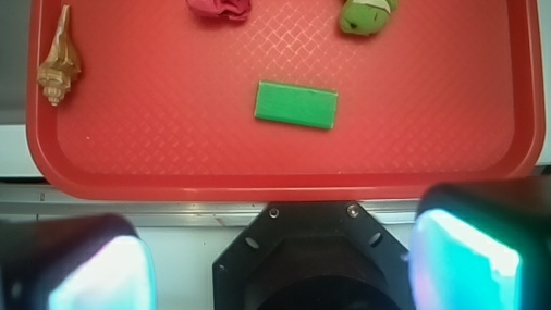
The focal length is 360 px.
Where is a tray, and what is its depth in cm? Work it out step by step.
Pixel: (283, 163)
Opposite edges: (32, 21), (537, 21)
Apparent size = 537 - 32 = 505 px
True size: about 39.8 cm
Depth = focal length * true size / apparent size = 360 * 39.8 / 505 = 28.4 cm
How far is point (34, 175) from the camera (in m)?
0.277
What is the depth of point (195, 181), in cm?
27.0
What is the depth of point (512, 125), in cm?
28.6
